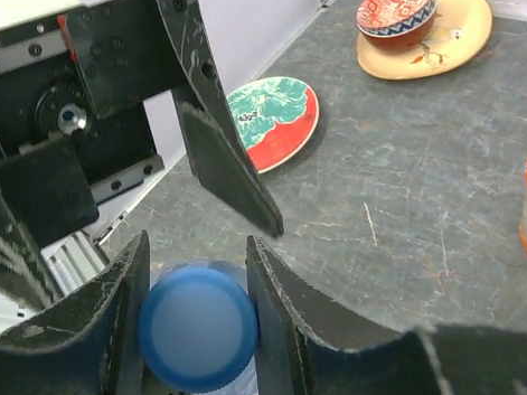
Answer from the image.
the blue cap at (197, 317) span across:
3.1 centimetres.
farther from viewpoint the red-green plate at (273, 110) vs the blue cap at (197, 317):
The red-green plate.
